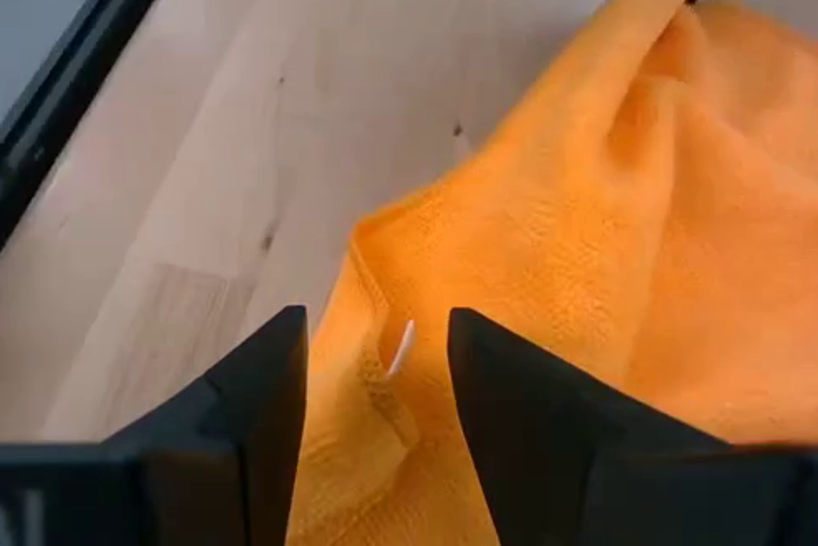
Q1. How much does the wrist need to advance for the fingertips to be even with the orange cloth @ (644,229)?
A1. 39 millimetres

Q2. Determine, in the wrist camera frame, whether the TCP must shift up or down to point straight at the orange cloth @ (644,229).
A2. up

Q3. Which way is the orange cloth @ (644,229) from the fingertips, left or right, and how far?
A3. right 70 millimetres

